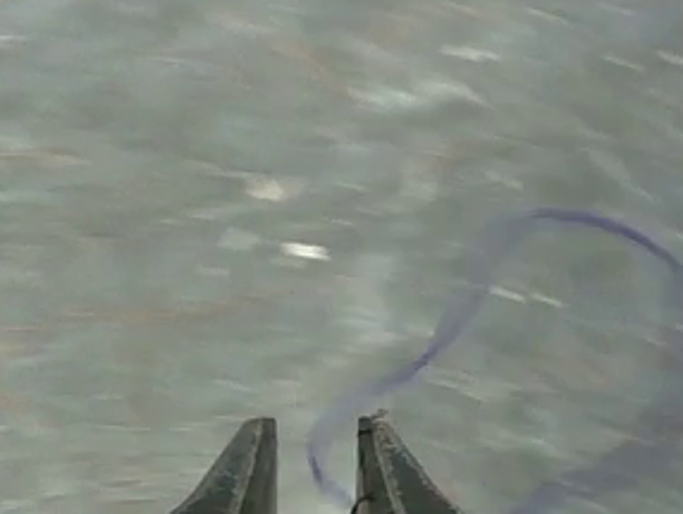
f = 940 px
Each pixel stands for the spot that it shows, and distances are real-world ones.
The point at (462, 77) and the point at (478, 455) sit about 4 in from each other.
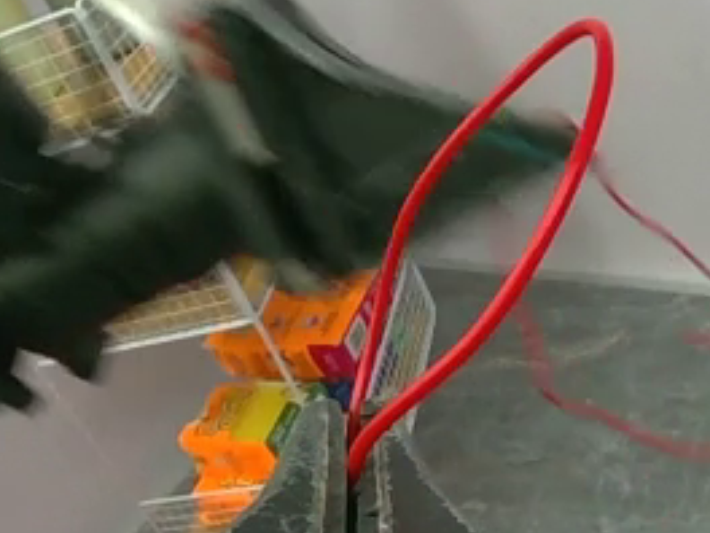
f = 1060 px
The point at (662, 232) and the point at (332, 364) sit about 13 in from each other.
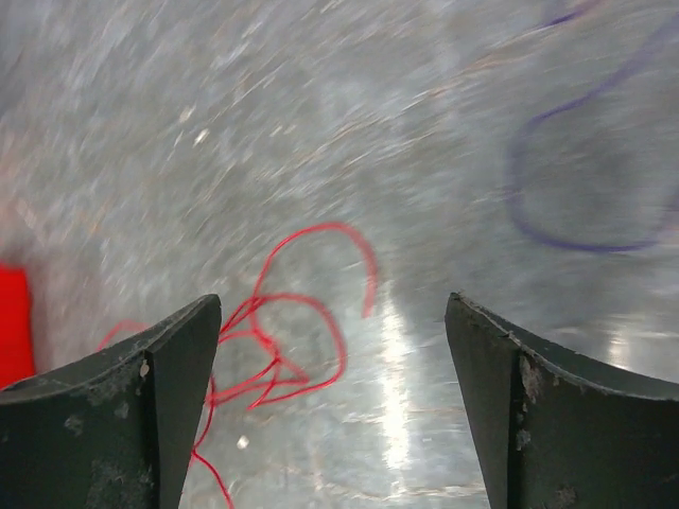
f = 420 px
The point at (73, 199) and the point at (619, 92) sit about 16 in from each other.
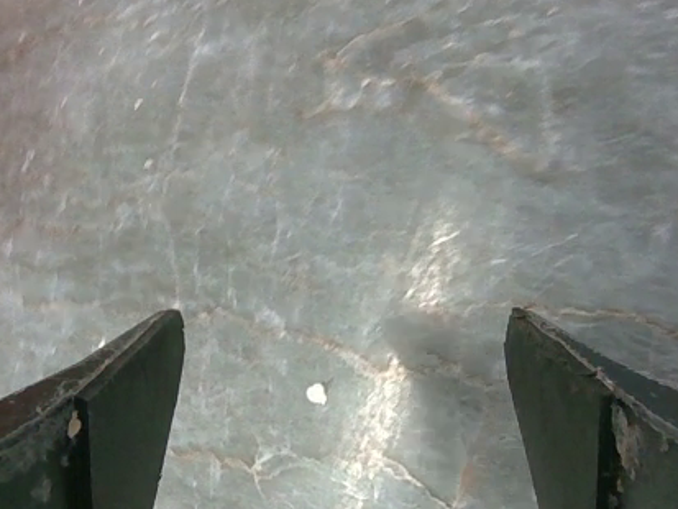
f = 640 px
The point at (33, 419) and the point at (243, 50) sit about 7 in from each other.
